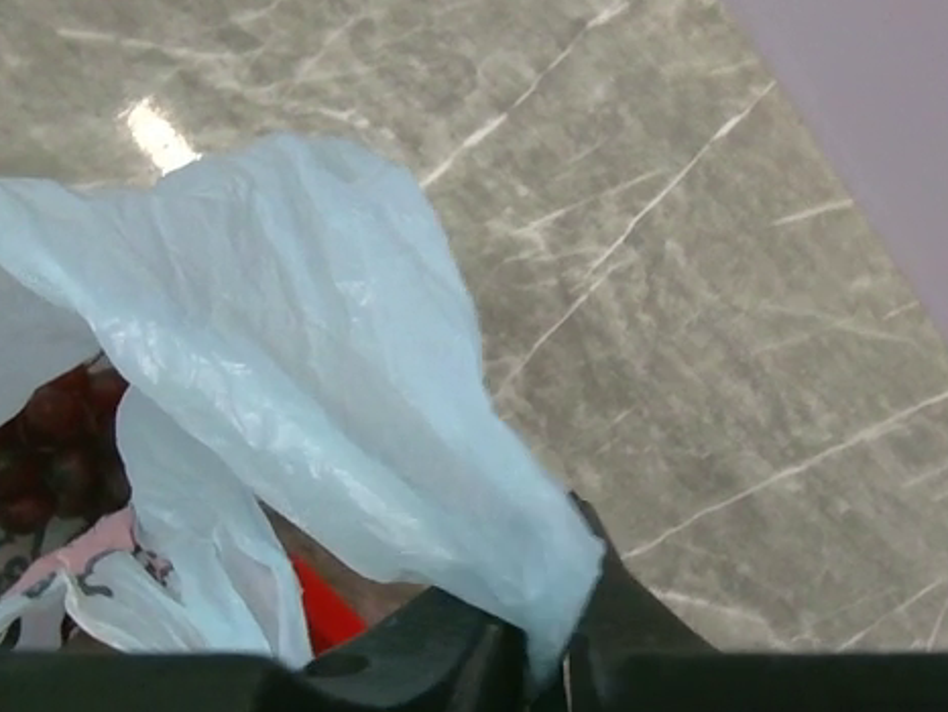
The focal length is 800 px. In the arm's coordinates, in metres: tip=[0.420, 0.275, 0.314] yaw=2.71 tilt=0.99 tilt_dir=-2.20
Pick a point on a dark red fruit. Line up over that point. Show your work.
Dark red fruit: pixel (27, 513)
Spot straight below the gripper: (418, 498)
Gap right in the picture ≈ -0.174 m
Gap up in the picture ≈ -0.006 m
Picture right, in the arm's axes = (cos(yaw), sin(yaw)) = (cos(2.71), sin(2.71)) = (-0.908, 0.418)
Picture up, in the arm's axes = (-sin(yaw), cos(yaw)) = (-0.418, -0.908)
Move = gap right * picture right + gap up * picture up = -0.174 * (-0.908, 0.418) + (-0.006) * (-0.418, -0.908) = (0.161, -0.067) m
Goal = tip + move = (0.420, 0.275) + (0.161, -0.067) = (0.581, 0.208) m
Distance to move = sqrt(0.161^2 + (-0.067)^2) = 0.174 m
Lined up before moving (within 0.02 m)? 0.174 >= 0.02, so no
